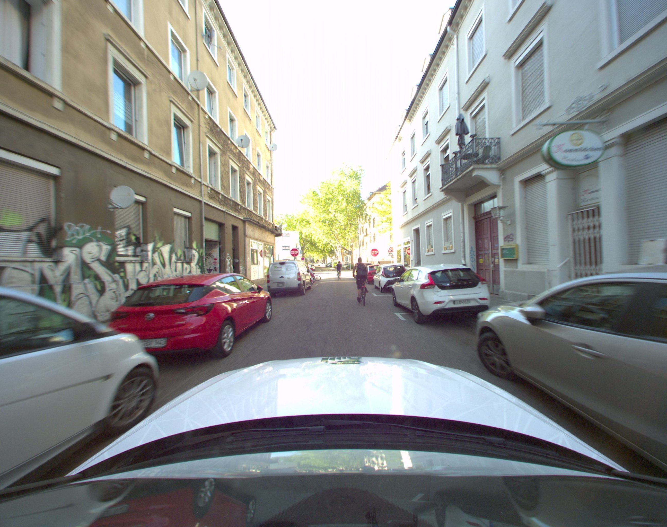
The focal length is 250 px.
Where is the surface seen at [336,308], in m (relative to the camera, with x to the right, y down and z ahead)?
(-0.05, 1.55, 8.35)

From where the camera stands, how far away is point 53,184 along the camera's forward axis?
5.72 metres

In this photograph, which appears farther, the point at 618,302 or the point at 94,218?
the point at 94,218

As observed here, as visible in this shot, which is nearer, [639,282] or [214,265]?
[639,282]

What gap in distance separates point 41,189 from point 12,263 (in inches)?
67.7

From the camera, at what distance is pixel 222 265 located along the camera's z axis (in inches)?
540

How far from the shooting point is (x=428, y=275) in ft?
20.2

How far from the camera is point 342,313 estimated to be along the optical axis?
7607 millimetres

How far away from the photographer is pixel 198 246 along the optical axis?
436 inches

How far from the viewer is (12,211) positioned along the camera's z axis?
4.98 m

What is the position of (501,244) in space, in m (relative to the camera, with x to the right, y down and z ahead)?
(5.67, -0.62, 8.68)

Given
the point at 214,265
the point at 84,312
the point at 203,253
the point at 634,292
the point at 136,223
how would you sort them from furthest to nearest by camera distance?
the point at 214,265 > the point at 203,253 > the point at 136,223 > the point at 84,312 > the point at 634,292

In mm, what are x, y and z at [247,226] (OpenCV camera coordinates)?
(-6105, -2331, 16771)

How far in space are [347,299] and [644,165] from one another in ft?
28.4

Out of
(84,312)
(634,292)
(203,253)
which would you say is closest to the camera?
(634,292)

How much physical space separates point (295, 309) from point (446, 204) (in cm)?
953

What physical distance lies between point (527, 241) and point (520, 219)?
685mm

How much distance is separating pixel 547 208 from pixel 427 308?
4361 mm

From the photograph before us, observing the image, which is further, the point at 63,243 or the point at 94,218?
the point at 94,218

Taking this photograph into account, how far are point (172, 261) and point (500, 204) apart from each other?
12.0 metres

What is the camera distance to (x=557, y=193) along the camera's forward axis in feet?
21.1

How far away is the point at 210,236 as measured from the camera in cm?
1256

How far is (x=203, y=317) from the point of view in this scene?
3.95 m
